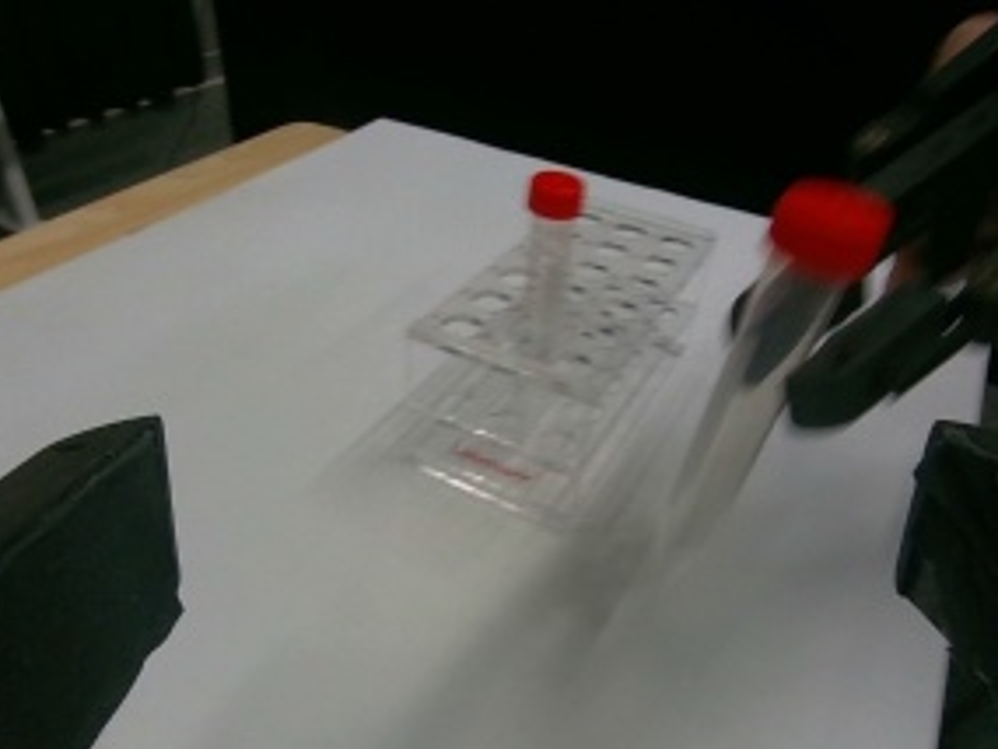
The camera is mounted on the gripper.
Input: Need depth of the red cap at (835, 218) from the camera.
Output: The red cap at (835, 218) sits about 142 millimetres away.
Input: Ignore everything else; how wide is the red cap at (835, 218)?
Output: 20 millimetres wide.
